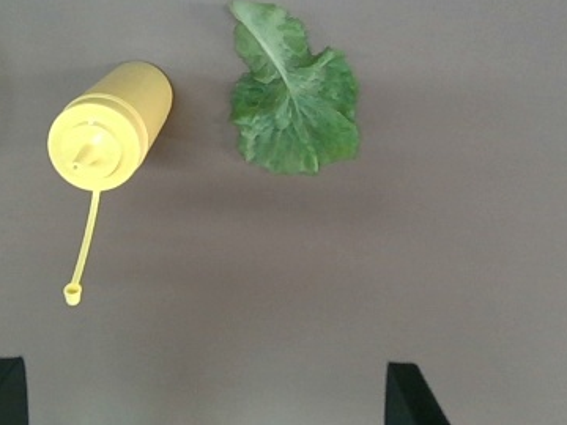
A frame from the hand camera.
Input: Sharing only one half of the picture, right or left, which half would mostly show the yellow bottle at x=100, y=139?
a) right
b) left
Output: b) left
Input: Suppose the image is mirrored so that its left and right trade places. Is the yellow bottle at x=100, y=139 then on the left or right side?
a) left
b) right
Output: b) right
